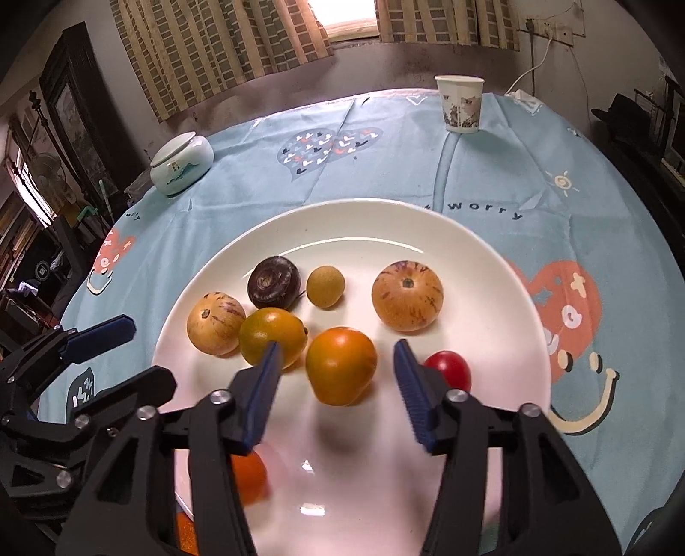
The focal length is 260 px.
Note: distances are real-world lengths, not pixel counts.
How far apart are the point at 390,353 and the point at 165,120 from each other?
152.2 cm

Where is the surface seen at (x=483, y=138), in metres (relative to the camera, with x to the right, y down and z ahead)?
(0.197, -0.194, 0.283)

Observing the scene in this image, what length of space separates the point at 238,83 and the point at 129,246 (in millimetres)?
779

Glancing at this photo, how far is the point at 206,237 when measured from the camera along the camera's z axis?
28.9 centimetres

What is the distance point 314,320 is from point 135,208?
0.535 metres

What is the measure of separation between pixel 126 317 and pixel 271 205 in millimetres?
205

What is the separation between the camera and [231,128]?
565 millimetres

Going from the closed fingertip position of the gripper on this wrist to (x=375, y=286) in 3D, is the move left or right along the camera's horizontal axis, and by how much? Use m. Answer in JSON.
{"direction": "right", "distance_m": 0.020}

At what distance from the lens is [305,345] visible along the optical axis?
15.3 cm

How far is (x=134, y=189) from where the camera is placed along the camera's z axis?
758 mm

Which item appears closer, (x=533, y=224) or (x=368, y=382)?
(x=368, y=382)

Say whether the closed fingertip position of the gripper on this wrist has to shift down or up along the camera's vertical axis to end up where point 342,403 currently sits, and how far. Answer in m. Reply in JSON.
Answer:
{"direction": "down", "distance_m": 0.028}

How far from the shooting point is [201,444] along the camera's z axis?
2.09 inches

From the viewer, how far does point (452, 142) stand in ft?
0.944

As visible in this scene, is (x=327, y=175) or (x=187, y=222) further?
(x=187, y=222)

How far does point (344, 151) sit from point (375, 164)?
6.5 centimetres

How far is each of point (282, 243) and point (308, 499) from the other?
187mm

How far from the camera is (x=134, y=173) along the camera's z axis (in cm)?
114.1

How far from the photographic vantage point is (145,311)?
24.1 centimetres

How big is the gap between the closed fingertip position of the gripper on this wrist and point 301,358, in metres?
0.045

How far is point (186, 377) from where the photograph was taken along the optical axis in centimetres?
16.5

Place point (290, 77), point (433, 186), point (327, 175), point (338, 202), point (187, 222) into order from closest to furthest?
point (338, 202) < point (433, 186) < point (327, 175) < point (187, 222) < point (290, 77)

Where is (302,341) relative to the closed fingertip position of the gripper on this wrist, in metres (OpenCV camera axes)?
(-0.022, -0.001, 0.019)

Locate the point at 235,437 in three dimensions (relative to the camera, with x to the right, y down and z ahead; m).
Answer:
(-0.029, 0.045, 0.061)

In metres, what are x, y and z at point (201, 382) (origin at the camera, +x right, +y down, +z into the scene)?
(-0.103, 0.077, 0.167)

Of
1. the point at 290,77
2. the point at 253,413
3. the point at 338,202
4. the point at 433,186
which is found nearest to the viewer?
the point at 253,413

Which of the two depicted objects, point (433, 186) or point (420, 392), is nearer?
point (420, 392)
